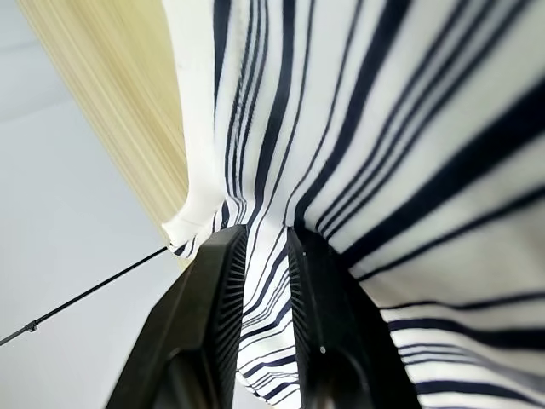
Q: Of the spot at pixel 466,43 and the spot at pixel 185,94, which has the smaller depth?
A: spot at pixel 466,43
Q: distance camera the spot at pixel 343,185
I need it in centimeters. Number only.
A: 6.8
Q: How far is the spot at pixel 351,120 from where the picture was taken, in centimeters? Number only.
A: 6.0
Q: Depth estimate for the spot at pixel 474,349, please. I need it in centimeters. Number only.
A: 6.8
